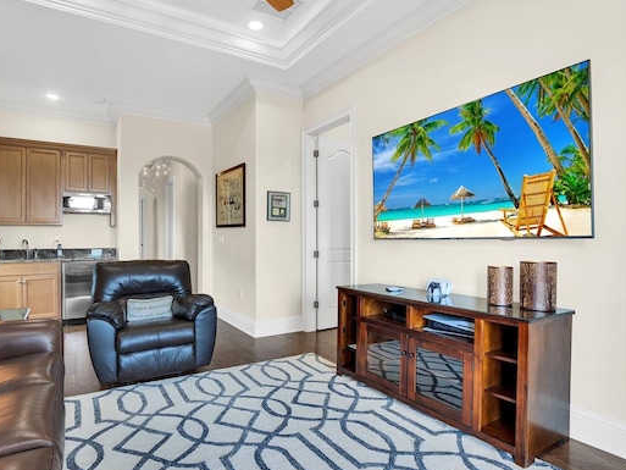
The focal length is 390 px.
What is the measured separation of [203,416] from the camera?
7.70 feet

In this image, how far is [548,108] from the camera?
7.44ft

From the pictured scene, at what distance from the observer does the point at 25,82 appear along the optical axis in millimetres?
4354

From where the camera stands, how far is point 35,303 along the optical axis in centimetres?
472

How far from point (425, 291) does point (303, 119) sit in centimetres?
272

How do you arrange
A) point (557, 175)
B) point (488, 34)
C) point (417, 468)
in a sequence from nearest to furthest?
point (417, 468) → point (557, 175) → point (488, 34)

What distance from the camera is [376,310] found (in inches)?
118

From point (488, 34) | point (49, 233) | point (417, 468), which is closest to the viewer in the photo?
point (417, 468)

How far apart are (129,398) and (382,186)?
8.42 feet

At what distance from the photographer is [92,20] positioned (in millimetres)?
3088

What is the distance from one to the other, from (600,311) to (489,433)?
87cm

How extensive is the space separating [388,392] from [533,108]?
2.02 metres

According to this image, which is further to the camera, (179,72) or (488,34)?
(179,72)

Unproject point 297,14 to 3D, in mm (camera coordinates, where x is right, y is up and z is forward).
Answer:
(-143, 1922, 3397)

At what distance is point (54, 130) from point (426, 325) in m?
5.63

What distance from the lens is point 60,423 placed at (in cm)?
154

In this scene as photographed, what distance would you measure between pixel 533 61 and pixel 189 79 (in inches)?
135

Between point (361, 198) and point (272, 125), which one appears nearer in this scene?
point (361, 198)

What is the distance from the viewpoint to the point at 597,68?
2112 millimetres

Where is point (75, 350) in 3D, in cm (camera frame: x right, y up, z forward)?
(-237, -115, 374)

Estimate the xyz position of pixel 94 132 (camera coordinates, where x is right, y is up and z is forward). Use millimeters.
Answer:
(-3234, 1512, 5624)

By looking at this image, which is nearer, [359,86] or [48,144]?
[359,86]

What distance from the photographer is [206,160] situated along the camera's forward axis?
5735 millimetres
